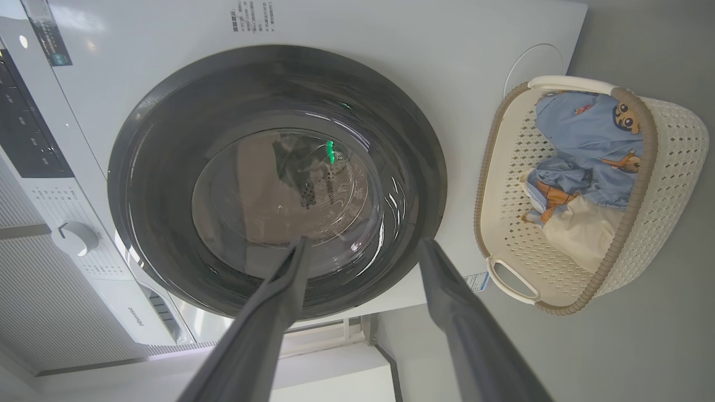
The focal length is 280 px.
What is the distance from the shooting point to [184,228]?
39.7 centimetres

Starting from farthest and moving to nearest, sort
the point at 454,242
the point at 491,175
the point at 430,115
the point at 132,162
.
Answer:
1. the point at 454,242
2. the point at 491,175
3. the point at 430,115
4. the point at 132,162

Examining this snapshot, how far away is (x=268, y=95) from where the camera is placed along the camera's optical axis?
301 millimetres

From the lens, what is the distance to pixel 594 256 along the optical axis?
0.343 meters

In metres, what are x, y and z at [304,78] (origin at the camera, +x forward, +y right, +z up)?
(0.294, -0.056, 0.132)

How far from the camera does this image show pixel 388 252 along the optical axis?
0.471m

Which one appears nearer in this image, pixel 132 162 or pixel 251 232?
pixel 132 162

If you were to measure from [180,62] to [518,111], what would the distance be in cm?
44.3

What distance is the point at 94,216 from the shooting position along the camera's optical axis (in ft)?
1.219

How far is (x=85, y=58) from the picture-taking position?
278 mm

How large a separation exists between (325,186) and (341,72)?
0.204m

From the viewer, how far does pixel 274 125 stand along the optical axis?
35.5 centimetres

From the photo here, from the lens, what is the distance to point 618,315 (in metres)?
0.373

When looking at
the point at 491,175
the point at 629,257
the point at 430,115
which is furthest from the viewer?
the point at 491,175

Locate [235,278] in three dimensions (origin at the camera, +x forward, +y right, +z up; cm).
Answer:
(46.3, -20.5, -13.0)

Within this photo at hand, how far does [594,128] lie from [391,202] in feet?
0.853

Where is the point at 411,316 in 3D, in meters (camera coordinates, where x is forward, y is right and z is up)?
(1.167, 0.231, -0.485)

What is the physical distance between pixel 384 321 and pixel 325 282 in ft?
3.962

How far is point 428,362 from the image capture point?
3.466ft

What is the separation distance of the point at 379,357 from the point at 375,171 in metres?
1.475

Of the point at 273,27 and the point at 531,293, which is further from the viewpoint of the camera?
the point at 531,293

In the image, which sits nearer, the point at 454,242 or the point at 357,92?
the point at 357,92

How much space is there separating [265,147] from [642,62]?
501 millimetres
